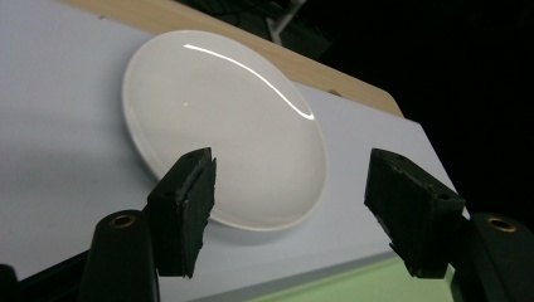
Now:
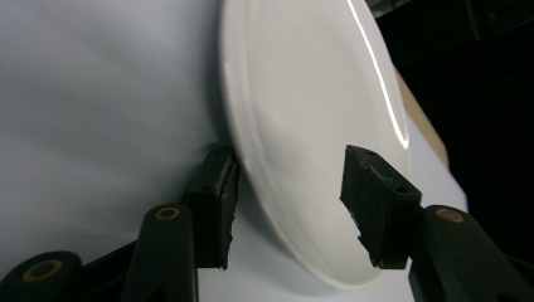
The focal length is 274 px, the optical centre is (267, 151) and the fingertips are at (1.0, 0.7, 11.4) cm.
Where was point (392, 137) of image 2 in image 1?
[297, 116]
